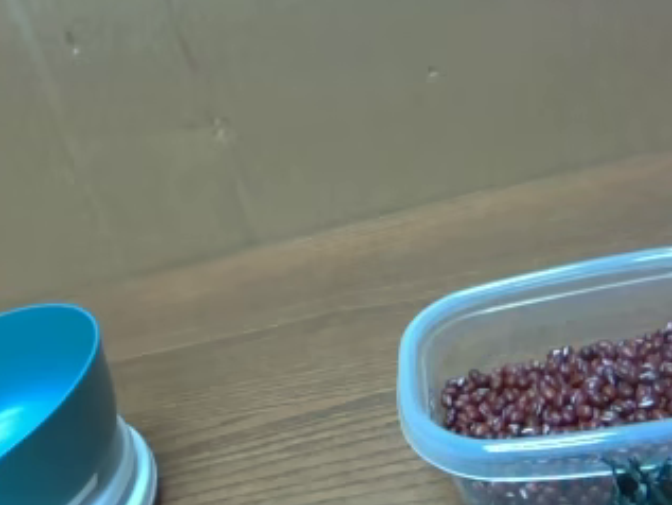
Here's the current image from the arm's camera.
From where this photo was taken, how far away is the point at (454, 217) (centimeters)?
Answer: 58.3 centimetres.
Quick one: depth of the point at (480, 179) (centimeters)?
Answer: 60.8 centimetres.
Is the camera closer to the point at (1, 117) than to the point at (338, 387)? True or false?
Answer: False.
